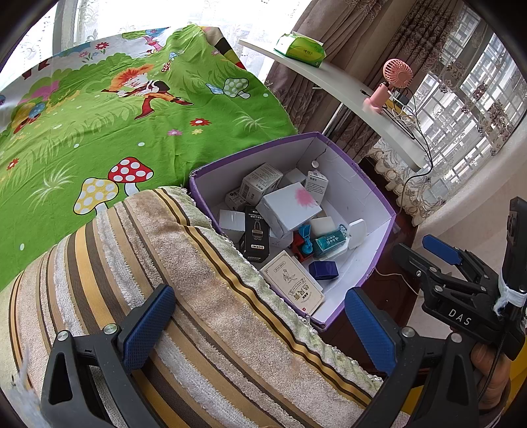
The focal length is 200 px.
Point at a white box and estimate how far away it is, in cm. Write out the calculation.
Pixel: (286, 208)
Opposite edges: (276, 190), (300, 225)
Size in pixels = √((300 - 276)² + (225 - 190)²) = 42 px
Actual size ≈ 6.5 cm
Depth = focal length × actual size / size in pixels = 200 × 6.5 / 42 = 31.0 cm
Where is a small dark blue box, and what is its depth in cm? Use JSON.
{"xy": [321, 271], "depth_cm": 33.3}
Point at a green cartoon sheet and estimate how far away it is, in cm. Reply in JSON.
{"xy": [114, 118], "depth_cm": 25.1}
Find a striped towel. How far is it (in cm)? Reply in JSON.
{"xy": [235, 359], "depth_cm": 8.7}
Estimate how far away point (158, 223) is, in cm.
13.4
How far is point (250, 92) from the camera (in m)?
0.354
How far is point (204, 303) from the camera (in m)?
0.104
